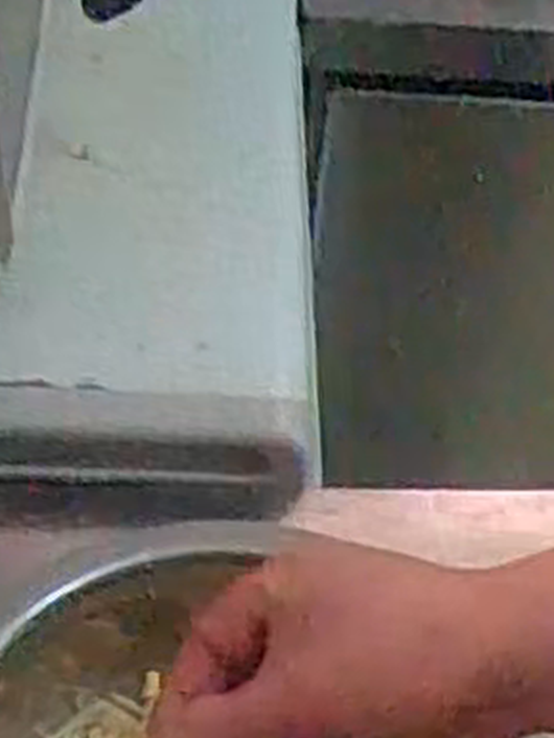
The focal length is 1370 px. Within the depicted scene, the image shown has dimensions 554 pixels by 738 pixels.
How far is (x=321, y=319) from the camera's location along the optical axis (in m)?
1.057

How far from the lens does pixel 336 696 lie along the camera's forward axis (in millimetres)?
448

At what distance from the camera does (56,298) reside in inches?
29.48

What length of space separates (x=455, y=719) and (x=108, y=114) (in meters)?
0.536

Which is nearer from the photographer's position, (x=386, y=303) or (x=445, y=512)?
(x=445, y=512)

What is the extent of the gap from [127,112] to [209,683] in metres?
0.486

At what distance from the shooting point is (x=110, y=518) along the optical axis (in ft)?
2.433

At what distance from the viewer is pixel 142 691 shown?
631 mm

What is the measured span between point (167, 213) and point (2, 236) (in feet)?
0.729

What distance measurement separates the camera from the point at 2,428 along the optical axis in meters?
0.728

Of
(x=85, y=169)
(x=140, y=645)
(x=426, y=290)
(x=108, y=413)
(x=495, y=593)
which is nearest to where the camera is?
(x=495, y=593)

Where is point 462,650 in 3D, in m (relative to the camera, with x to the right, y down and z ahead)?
(0.060, 0.092, 0.439)

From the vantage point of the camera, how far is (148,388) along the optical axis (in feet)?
2.405

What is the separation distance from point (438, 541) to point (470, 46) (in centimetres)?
53.6

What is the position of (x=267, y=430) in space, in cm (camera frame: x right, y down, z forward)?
(-0.5, 3.3, 73.1)

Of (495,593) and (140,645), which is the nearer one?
(495,593)

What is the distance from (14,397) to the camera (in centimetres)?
72.8

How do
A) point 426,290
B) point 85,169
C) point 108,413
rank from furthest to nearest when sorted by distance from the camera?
point 426,290
point 85,169
point 108,413

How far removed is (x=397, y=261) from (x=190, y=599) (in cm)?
47.5

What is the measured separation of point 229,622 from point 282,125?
66.0 centimetres

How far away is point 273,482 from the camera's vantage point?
734mm

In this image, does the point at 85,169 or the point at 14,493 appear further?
the point at 85,169

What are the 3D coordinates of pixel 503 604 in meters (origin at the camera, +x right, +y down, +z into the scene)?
(0.073, 0.076, 0.437)
